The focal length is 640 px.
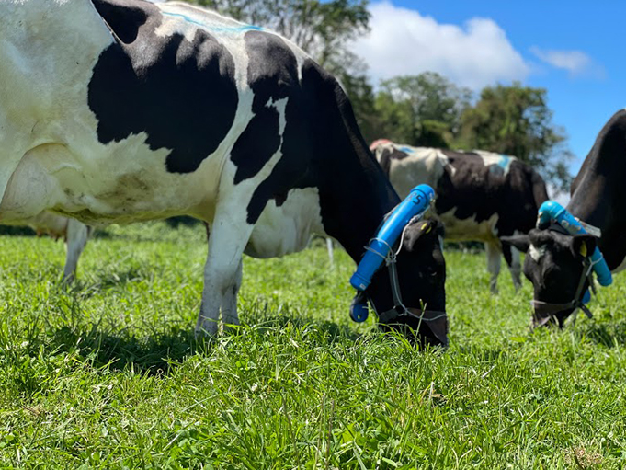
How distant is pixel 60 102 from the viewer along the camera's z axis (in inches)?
140

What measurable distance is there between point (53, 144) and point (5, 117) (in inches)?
11.7

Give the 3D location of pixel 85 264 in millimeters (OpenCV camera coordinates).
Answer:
(-3425, 442, 9618)

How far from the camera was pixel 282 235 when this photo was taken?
15.7 ft

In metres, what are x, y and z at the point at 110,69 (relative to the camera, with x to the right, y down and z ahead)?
(-1.16, -0.95, 3.68)

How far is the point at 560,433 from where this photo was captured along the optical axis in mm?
3096

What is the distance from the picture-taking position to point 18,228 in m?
22.3

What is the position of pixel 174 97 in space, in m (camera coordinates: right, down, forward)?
(-0.84, -0.84, 3.88)

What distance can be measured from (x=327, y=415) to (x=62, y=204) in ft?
7.15

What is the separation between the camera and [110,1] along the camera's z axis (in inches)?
153

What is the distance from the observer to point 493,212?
10921 mm

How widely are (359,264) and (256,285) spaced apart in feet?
12.1

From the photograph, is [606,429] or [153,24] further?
[153,24]

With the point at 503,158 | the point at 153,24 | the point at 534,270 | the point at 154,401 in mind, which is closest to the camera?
the point at 154,401

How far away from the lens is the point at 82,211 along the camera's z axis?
13.3ft

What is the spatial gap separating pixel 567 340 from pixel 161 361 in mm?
3387

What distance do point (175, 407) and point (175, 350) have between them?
1.07 m

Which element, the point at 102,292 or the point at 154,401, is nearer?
the point at 154,401

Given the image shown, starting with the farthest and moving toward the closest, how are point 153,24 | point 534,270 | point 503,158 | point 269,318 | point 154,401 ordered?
point 503,158
point 534,270
point 269,318
point 153,24
point 154,401

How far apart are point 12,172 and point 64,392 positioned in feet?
4.17

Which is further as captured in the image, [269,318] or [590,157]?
[590,157]

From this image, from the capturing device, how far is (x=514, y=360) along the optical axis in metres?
4.16

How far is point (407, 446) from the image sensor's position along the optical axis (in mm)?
2573
